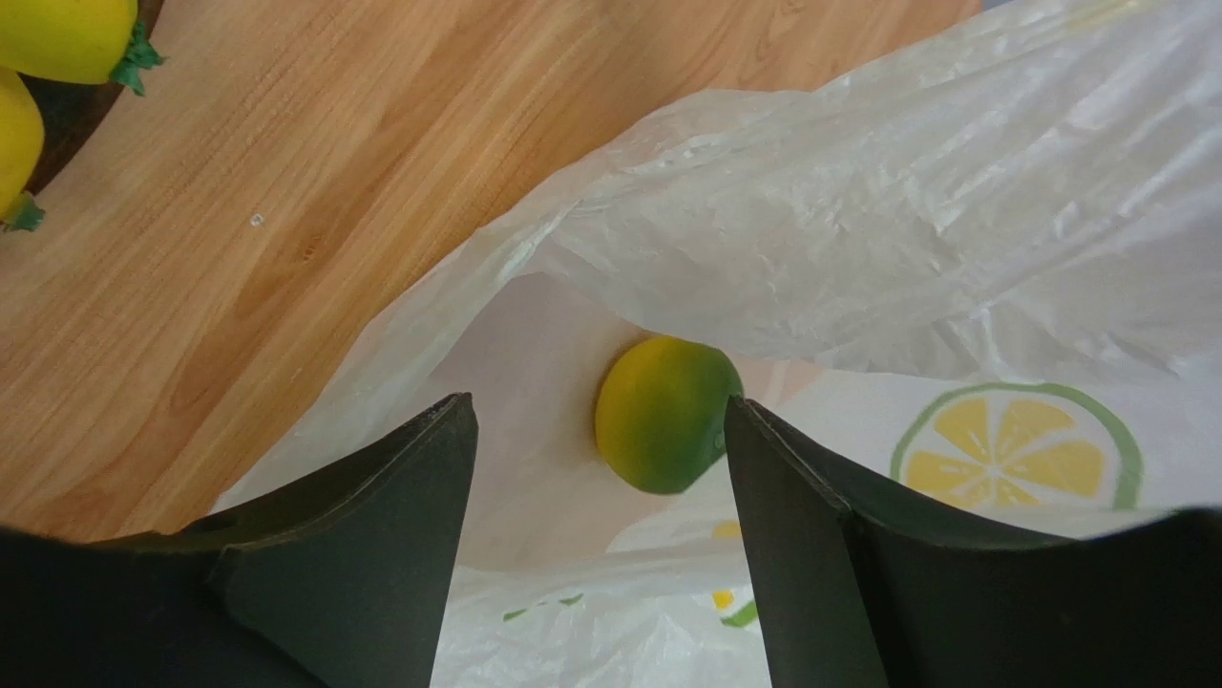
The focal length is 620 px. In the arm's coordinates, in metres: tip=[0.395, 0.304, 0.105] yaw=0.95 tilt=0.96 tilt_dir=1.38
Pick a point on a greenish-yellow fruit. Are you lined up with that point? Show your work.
Greenish-yellow fruit: at (672, 383)
Going straight down, the gripper lands at: (411, 324)
Offset right in the image ≈ 0.073 m
Offset up in the image ≈ -0.042 m
Image right, in the arm's axes = (cos(yaw), sin(yaw)) = (cos(0.95), sin(0.95)) = (0.582, 0.813)
Image up, in the arm's axes = (-sin(yaw), cos(yaw)) = (-0.813, 0.582)
Move = offset right * image right + offset up * image up = 0.073 * (0.582, 0.813) + (-0.042) * (-0.813, 0.582) = (0.077, 0.035) m
Goal = tip + move = (0.395, 0.304) + (0.077, 0.035) = (0.472, 0.339) m
Length of the move = sqrt(0.077^2 + 0.035^2) = 0.085 m
Lined up (within 0.02 m)? 0.085 >= 0.02, so no
